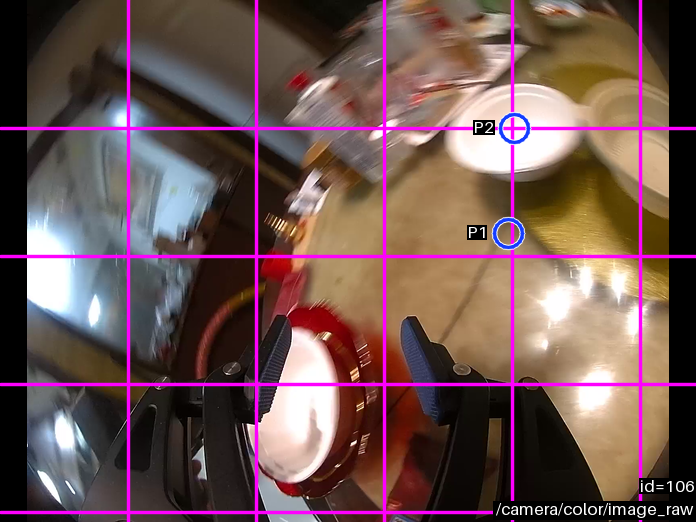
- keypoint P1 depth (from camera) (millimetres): 197
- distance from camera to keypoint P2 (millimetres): 182
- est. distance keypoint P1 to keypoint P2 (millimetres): 112
